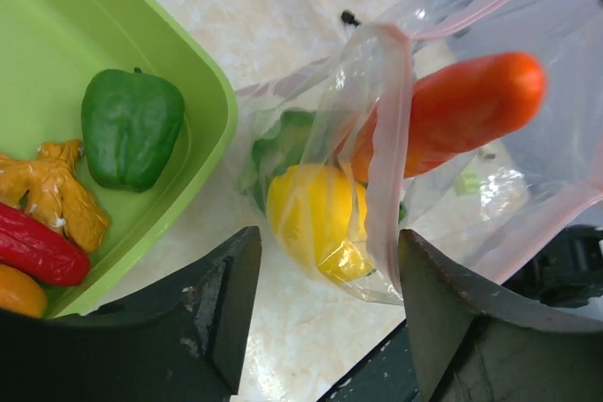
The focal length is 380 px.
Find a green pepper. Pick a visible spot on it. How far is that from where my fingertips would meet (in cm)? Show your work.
Where the fingertips would meet: pixel (326, 239), depth ≈ 14.9 cm
Green pepper: pixel (133, 102), depth ≈ 27.9 cm
Ahead = object depth − fingertip depth = 27.9 − 14.9 = 13.0 cm
Right of the fingertips ≈ -14.1 cm
Down from the fingertips ≈ -8.3 cm
Total distance = √(ahead² + right² + down²) = √(13.0² + (-14.1)² + (-8.3)²) = 20.9 cm
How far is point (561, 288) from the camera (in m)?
0.429
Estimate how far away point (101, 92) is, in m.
0.271
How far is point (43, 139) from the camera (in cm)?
29.4
